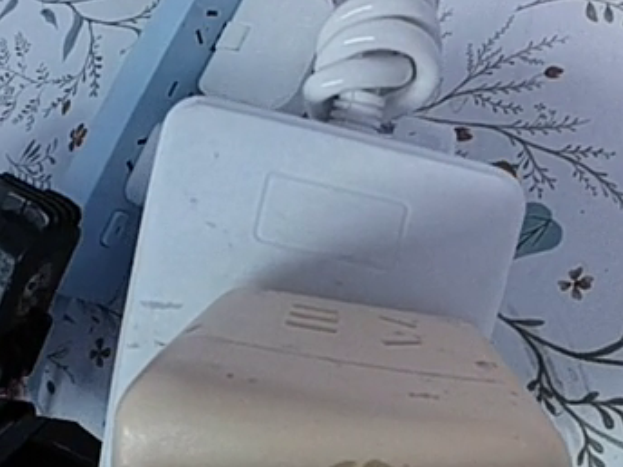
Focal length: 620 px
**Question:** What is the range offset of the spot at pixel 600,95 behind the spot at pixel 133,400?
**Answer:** about 0.143 m

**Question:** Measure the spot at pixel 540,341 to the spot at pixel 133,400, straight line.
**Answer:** about 0.165 m

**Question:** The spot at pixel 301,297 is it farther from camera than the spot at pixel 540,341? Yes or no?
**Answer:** no

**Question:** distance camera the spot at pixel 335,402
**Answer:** about 0.071 m

